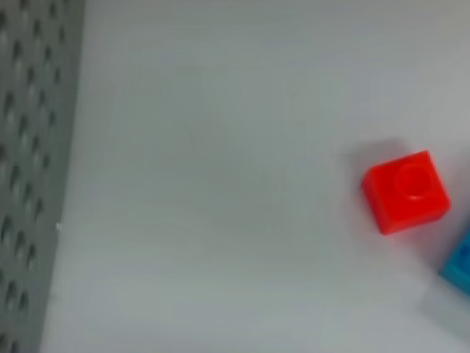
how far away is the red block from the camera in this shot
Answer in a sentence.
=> The red block is at a depth of 20 cm.
